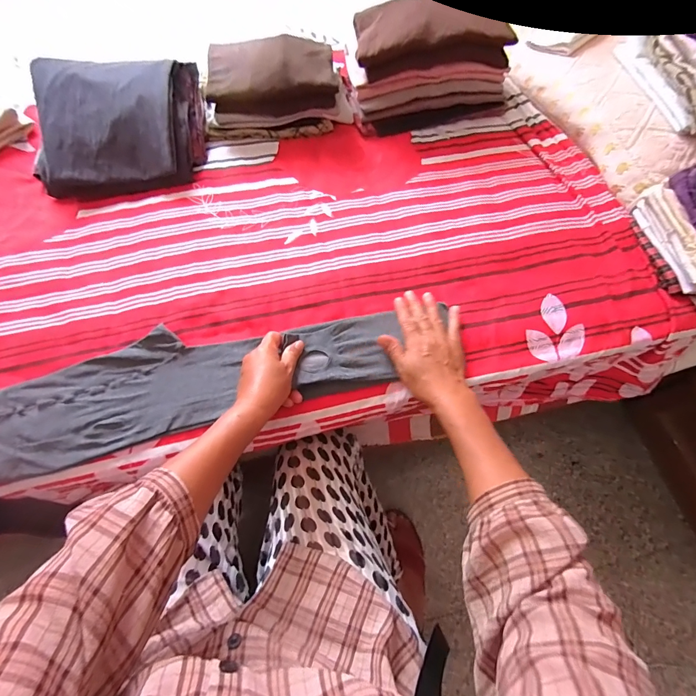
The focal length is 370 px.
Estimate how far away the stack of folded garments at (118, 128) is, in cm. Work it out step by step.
Edge pixels: (39, 127), (205, 127)
True span ≈ 28.1 cm
Apparent span = 205 - 39 = 166 px
Depth = focal length × true span / apparent span = 370 × 28.1 / 166 = 62.6 cm
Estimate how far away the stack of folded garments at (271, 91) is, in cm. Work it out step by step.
Edge pixels: (205, 88), (345, 89)
True span ≈ 26.4 cm
Apparent span = √((345 - 205)² + (89 - 88)²) = 140 px
Depth = focal length × true span / apparent span = 370 × 26.4 / 140 = 69.8 cm
